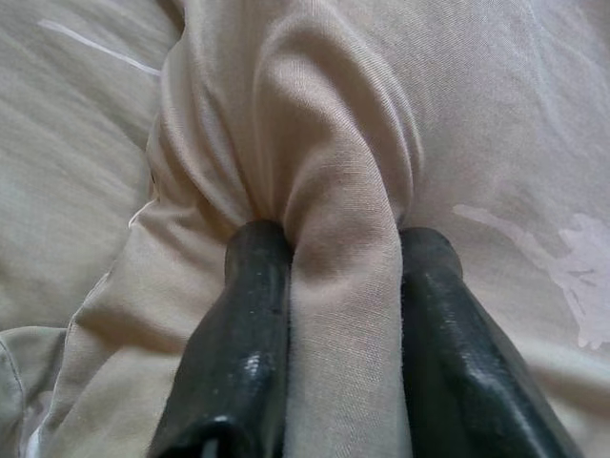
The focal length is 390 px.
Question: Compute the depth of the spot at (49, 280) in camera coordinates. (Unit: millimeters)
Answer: Depth: 111 mm.

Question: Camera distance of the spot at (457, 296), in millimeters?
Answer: Depth: 67 mm.

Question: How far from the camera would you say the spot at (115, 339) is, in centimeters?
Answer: Maybe 10.5 cm.

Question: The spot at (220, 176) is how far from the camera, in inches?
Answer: Roughly 3.9 in from the viewpoint.

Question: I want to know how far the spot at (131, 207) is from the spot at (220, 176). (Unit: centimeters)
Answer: About 4.6 cm apart.

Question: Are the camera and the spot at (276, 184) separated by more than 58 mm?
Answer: yes

